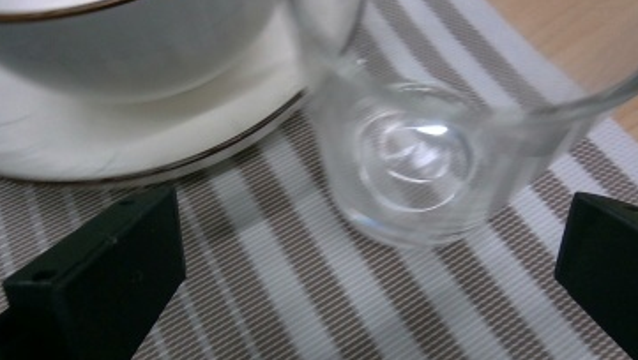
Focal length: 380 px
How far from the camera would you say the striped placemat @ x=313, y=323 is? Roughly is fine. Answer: 125 millimeters
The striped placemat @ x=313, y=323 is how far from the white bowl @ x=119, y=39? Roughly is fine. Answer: 99 millimeters
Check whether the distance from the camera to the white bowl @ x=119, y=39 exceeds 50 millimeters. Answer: yep
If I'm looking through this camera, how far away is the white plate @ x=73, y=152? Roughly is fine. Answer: 144 millimeters
